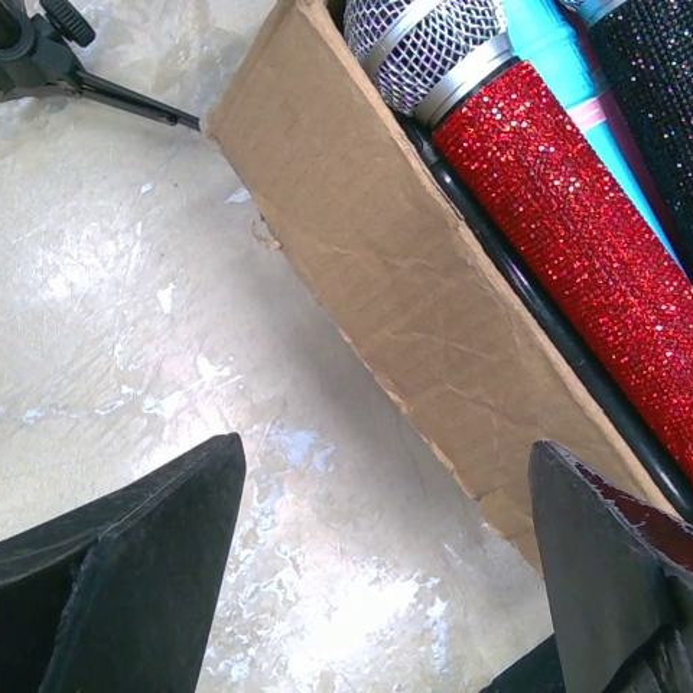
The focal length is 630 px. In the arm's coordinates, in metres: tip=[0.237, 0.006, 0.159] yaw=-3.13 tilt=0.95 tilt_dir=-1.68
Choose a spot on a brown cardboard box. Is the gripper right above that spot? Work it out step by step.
Brown cardboard box: at (452, 347)
Going straight down, the gripper lands at: (348, 431)
Gap right in the image ≈ 0.024 m
Gap up in the image ≈ 0.030 m
Image right, in the arm's axes = (cos(yaw), sin(yaw)) = (cos(-3.13), sin(-3.13)) = (-1.000, -0.012)
Image up, in the arm's axes = (-sin(yaw), cos(yaw)) = (0.012, -1.000)
Move = gap right * image right + gap up * image up = 0.024 * (-1.000, -0.012) + 0.030 * (0.012, -1.000) = (-0.024, -0.030) m
Target = tip + move = (0.237, 0.006) + (-0.024, -0.030) = (0.213, -0.024) m
Length of the move = sqrt((-0.024)^2 + (-0.030)^2) = 0.038 m
Lined up (within 0.02 m)? 0.038 >= 0.02, so no
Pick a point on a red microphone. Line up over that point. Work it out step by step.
Red microphone: at (432, 46)
Going straight down, the gripper lands at: (348, 431)
Gap right in the image ≈ 0.015 m
Gap up in the image ≈ 0.116 m
Image right, in the arm's axes = (cos(yaw), sin(yaw)) = (cos(-3.13), sin(-3.13)) = (-1.000, -0.012)
Image up, in the arm's axes = (-sin(yaw), cos(yaw)) = (0.012, -1.000)
Move = gap right * image right + gap up * image up = 0.015 * (-1.000, -0.012) + 0.116 * (0.012, -1.000) = (-0.014, -0.116) m
Target = tip + move = (0.237, 0.006) + (-0.014, -0.116) = (0.223, -0.110) m
Length of the move = sqrt((-0.014)^2 + (-0.116)^2) = 0.117 m
Lined up already (within 0.02 m)? 0.117 >= 0.02, so no
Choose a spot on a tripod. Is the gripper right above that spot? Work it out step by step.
Tripod: at (19, 64)
Going straight down, the gripper lands at: (348, 431)
Gap right in the image ≈ -0.132 m
Gap up in the image ≈ 0.143 m
Image right, in the arm's axes = (cos(yaw), sin(yaw)) = (cos(-3.13), sin(-3.13)) = (-1.000, -0.012)
Image up, in the arm's axes = (-sin(yaw), cos(yaw)) = (0.012, -1.000)
Move = gap right * image right + gap up * image up = -0.132 * (-1.000, -0.012) + 0.143 * (0.012, -1.000) = (0.134, -0.141) m
Target = tip + move = (0.237, 0.006) + (0.134, -0.141) = (0.371, -0.135) m
Length of the move = sqrt(0.134^2 + (-0.141)^2) = 0.195 m
Lined up (within 0.02 m)? 0.195 >= 0.02, so no
